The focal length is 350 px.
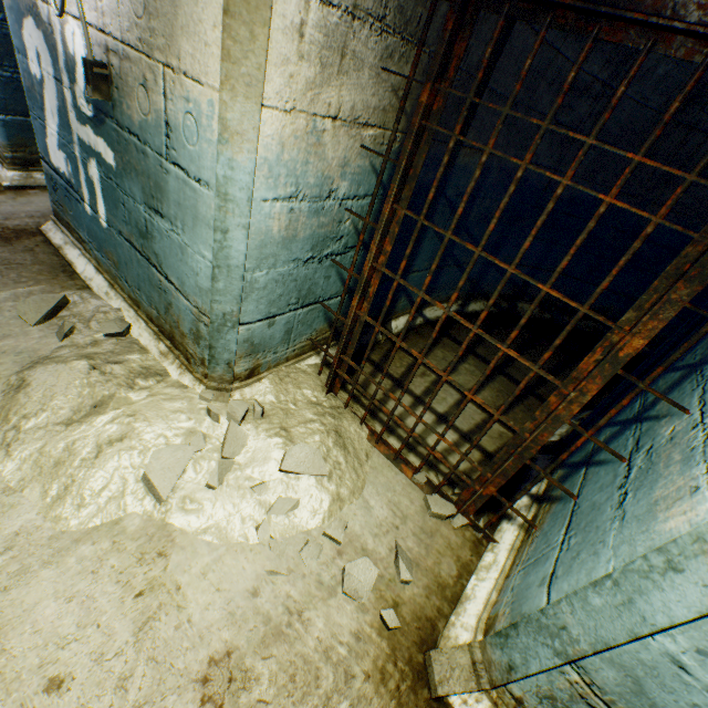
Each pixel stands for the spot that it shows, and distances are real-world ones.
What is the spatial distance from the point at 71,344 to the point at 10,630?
4.95 ft

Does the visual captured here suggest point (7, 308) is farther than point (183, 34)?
Yes

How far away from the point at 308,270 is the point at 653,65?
3.47 m

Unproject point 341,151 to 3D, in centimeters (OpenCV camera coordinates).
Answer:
(-6, -94, 164)

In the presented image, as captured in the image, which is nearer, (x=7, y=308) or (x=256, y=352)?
(x=256, y=352)

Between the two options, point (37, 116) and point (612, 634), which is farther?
point (37, 116)

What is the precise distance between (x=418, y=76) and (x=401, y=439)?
6.69ft

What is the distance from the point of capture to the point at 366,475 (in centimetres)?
211

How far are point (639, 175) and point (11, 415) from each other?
546 centimetres

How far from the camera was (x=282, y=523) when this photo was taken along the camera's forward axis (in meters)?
1.74

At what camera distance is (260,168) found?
140cm

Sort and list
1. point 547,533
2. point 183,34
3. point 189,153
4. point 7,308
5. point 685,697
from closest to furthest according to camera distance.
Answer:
point 685,697
point 183,34
point 189,153
point 547,533
point 7,308

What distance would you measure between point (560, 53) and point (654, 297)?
234 cm

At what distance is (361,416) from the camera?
2348 millimetres

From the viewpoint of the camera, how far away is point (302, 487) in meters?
1.84

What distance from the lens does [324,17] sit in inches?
48.0

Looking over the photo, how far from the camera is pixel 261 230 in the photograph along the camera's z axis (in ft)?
5.17

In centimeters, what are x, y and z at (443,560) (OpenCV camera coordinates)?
(47, 108, 185)

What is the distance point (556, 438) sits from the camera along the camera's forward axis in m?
2.71

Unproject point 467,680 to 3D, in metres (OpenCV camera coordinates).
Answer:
(0.44, 1.27, 1.37)

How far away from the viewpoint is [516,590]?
4.83 ft

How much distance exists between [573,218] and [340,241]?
10.5 feet

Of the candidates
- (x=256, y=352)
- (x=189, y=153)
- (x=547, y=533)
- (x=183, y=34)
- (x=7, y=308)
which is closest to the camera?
(x=183, y=34)
